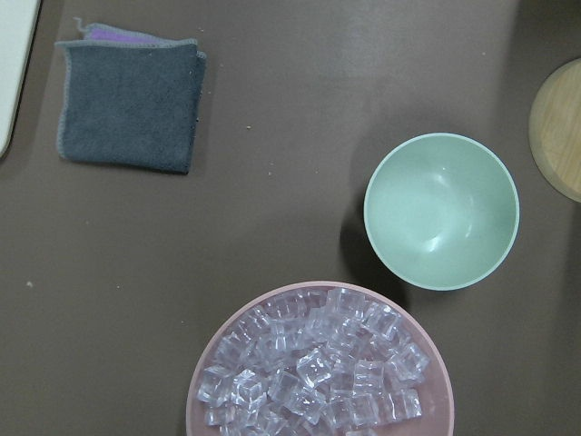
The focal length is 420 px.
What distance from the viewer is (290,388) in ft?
1.128

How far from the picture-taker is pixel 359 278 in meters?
0.411

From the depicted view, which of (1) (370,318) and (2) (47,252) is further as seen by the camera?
(2) (47,252)

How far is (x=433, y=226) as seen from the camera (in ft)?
1.330

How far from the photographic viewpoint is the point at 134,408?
15.73 inches

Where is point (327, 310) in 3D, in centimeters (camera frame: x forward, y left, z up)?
(32.8, -2.8, -7.3)

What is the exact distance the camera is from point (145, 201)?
1.332 ft

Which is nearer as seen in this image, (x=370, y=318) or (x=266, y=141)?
(x=370, y=318)

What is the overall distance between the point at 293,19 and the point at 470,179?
0.231 m

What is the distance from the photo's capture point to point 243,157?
1.345 feet

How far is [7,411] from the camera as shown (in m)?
0.396

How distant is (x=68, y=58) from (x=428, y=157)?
35.1 cm

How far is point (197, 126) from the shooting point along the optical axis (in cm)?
41.0

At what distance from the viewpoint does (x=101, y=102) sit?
1.304 ft

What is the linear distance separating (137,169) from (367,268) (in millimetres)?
243

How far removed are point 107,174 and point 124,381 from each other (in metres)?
0.198

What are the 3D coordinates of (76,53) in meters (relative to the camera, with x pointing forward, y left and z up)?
(0.398, 0.204, 0.155)

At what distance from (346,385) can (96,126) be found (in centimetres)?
32.5

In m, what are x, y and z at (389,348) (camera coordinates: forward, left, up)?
(0.334, -0.078, -0.105)

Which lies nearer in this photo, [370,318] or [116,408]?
[370,318]

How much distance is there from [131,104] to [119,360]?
24.4cm
